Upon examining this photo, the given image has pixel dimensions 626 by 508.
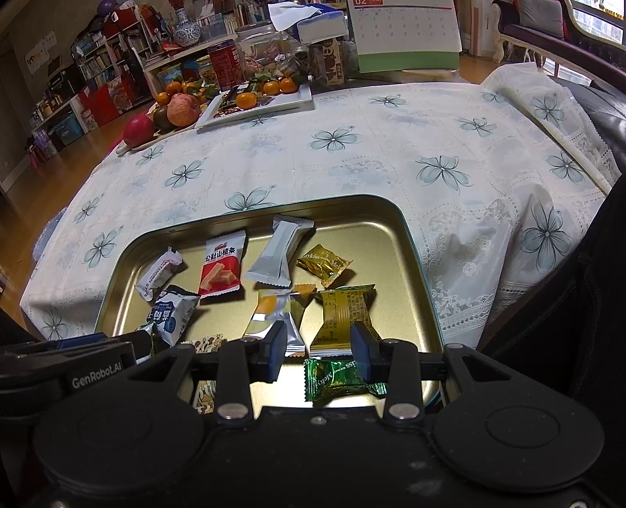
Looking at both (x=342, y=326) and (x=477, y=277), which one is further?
(x=477, y=277)

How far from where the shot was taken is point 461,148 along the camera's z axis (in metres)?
0.369

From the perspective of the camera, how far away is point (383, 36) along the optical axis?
1.612 feet

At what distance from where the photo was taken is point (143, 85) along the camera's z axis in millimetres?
2050

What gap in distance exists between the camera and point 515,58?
5.414 ft

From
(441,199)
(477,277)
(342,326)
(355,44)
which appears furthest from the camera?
(355,44)

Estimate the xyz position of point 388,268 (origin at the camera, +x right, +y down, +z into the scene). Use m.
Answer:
(0.062, 0.011, 0.261)

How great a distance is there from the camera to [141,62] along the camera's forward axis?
1899 millimetres

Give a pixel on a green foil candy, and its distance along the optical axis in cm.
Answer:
(337, 381), 18.5 cm

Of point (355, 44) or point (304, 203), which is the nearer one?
point (304, 203)

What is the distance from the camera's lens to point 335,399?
0.639 feet

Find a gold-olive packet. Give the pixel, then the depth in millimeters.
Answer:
(343, 317), 207 millimeters

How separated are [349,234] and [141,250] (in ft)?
0.798

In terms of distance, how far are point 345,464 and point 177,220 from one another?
386 millimetres

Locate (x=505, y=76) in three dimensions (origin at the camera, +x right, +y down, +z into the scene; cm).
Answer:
(41.0, -40.0, 45.7)

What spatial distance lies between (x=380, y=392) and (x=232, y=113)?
57.4 centimetres

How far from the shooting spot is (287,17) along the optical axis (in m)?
0.457

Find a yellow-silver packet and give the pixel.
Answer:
(273, 317)

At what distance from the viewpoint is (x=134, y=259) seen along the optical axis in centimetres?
29.8

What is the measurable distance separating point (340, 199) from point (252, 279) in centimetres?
11.5
